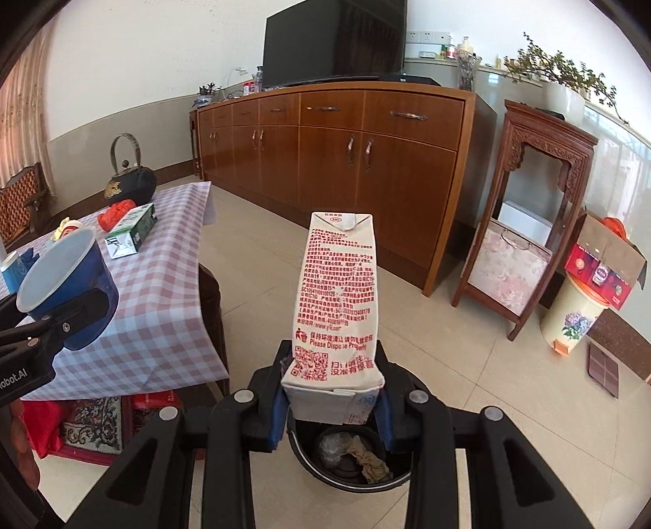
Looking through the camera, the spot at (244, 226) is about one hundred forty-one centimetres away.
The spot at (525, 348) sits seventy-one centimetres from the camera.
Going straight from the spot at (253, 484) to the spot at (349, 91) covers one hundred twenty-seven centimetres.
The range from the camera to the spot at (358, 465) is forty-three centimetres.
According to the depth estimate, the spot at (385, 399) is seven centimetres from the camera.
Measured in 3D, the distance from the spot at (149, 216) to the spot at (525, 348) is one hundred eighteen centimetres.
